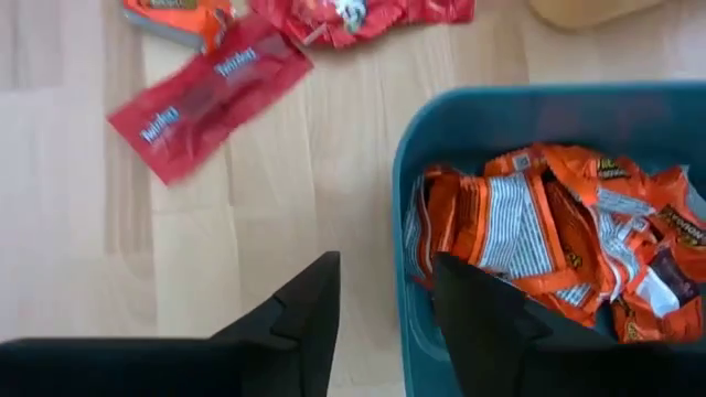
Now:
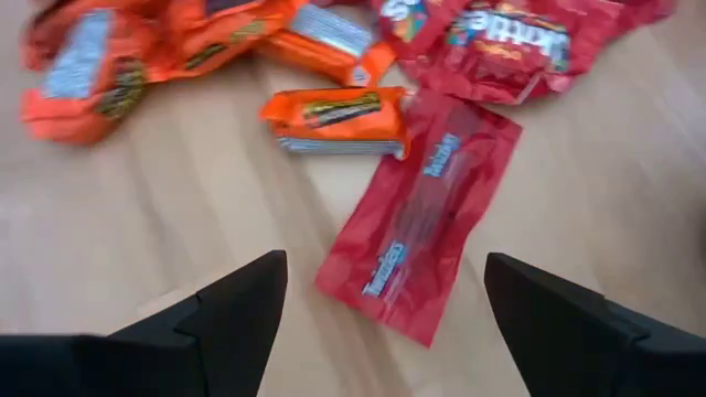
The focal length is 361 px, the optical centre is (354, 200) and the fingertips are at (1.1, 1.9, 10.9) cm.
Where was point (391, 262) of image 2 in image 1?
[164, 121]
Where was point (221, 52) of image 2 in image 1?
out of view
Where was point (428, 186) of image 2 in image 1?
[215, 81]
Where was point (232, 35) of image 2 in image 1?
out of view
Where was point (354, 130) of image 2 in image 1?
[172, 19]
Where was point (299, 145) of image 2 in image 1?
[133, 18]
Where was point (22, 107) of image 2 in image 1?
out of view
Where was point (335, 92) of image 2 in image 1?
out of view
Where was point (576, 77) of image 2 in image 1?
[368, 43]
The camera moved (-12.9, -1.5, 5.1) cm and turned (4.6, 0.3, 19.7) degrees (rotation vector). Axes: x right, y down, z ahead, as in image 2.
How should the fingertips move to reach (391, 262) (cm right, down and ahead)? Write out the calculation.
In image 1: (164, 121)
Lens distortion: small
With the camera's turn undone = (164, 121) rotated by (-4.6, -0.3, -19.7) degrees = (152, 218)
Parallax in x = 152 - 391 = -239 px
Pixels from centre = 152 - 354 = -202 px
Depth = (focal length × move right - pixels from centre × move ahead) / parallax = (361 × (-12.9) - (-202) × 5.1) / (-239) = (-4656.9 - (-1030.2)) / (-239) = -3626.7 / (-239) = 15.2 cm
Right of the camera = (x - centre x) × depth / focal length = (391 - 354) × 15.2 / 361 = 1.6 cm
Down from the camera = (y - centre y) × depth / focal length = (262 - 200) × 15.2 / 361 = 2.6 cm
Offset = (right, down, depth) - fingertips = (1.6, 2.6, 15.2) - (1.1, 1.9, 10.9) = (0.5, 0.7, 4.3) cm
Between the fingers? no
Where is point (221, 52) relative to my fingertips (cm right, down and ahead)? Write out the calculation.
In image 1: out of view, so can't triangulate
Depth ≈ 16.1 cm
Right of the camera = (x - centre x) × depth / focal length = (221 - 354) × 16.1 / 361 = -5.9 cm
Down from the camera = (y - centre y) × depth / focal length = (52 - 200) × 16.1 / 361 = -6.6 cm
Offset = (right, down, depth) - fingertips = (-5.9, -6.6, 16.1) - (1.1, 1.9, 10.9) = (-7.0, -8.5, 5.2) cm
Between the fingers? no
